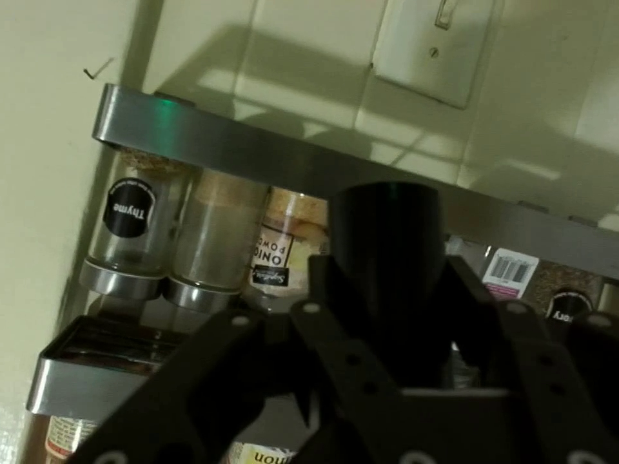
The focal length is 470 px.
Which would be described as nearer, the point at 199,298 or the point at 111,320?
the point at 199,298

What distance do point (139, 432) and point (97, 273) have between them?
176 millimetres

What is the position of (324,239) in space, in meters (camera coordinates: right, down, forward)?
(0.008, 0.004, 0.269)

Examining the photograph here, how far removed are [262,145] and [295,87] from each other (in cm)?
10.3

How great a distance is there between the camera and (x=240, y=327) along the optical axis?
11.4 cm

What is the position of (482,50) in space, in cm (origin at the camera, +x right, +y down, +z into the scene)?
(12.0, -12.7, 33.4)

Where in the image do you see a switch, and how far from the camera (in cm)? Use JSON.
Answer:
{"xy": [434, 45], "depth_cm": 32.3}

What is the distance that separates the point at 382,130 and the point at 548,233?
12.3 cm

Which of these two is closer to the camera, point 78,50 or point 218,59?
point 78,50

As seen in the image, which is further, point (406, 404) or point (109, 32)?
point (109, 32)

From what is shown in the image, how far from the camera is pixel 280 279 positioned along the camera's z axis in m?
0.262

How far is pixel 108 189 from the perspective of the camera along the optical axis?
0.263 m

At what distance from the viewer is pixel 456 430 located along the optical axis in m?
0.086

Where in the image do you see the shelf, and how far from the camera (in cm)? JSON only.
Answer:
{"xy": [242, 147], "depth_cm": 21.4}

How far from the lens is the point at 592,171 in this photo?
1.195ft

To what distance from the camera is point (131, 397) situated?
0.091 m

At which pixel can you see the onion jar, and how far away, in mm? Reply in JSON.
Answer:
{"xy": [284, 251], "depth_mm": 261}

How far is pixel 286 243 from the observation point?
261mm

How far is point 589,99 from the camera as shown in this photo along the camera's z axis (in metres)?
0.360

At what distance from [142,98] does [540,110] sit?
28.3cm
